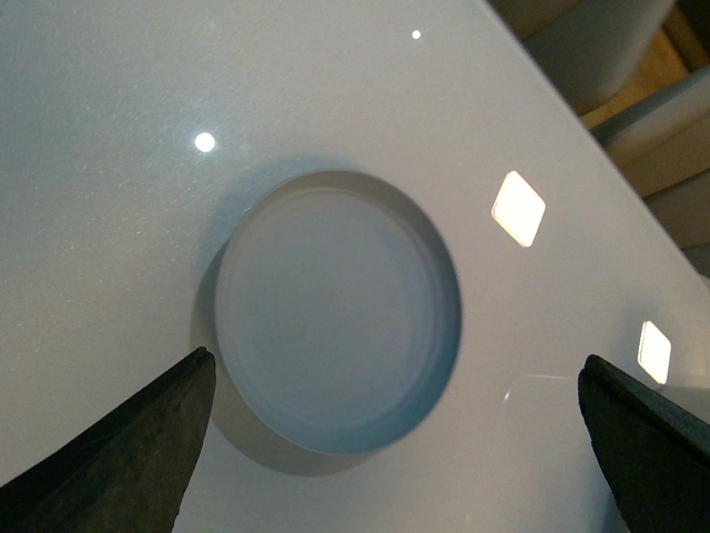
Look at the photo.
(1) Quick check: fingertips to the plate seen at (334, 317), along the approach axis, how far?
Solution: 191 mm from the fingertips.
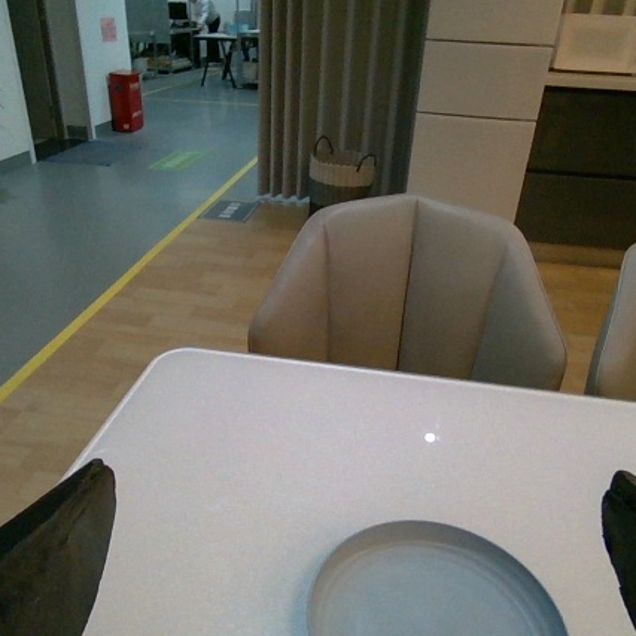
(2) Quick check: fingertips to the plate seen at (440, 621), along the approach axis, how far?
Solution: 230 mm from the fingertips.
